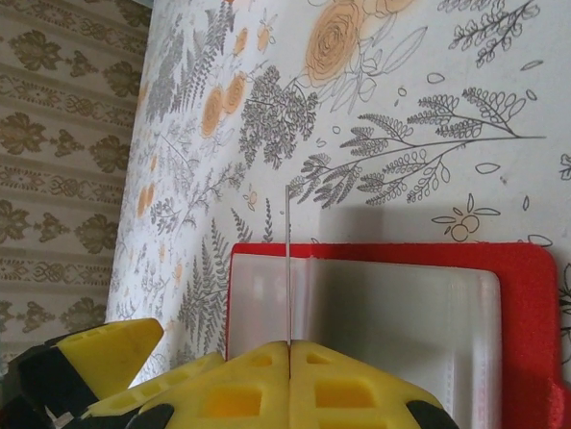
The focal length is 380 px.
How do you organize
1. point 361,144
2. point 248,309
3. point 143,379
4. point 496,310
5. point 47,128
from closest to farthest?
point 496,310, point 361,144, point 248,309, point 143,379, point 47,128

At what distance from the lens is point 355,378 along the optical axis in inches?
2.80

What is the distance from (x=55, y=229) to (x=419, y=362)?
651mm

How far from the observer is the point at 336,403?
0.072m

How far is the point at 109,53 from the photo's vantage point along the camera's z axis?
671 millimetres

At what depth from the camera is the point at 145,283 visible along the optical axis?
1.278ft

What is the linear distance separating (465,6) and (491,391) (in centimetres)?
10.8

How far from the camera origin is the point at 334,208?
0.499ft

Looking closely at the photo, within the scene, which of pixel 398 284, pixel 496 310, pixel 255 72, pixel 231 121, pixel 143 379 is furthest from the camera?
pixel 143 379

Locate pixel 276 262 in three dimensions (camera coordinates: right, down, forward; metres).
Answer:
(-0.004, 0.021, 0.165)

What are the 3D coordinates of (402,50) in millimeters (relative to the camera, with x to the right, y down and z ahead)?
(42, -59, 134)

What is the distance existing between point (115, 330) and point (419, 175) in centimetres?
22.1

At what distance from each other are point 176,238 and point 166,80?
229 mm

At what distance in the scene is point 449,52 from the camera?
117 millimetres

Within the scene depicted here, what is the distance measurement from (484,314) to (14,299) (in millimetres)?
676

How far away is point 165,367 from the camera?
296mm

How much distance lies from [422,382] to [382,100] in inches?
3.75

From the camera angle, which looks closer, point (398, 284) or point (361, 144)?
point (398, 284)

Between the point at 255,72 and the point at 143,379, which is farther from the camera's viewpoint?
the point at 143,379

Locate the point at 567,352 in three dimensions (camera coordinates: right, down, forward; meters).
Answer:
(0.060, 0.029, 0.079)

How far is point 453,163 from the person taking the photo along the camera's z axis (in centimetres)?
11.0

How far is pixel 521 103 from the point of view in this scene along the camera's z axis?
96 millimetres

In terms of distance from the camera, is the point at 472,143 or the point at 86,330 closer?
the point at 472,143
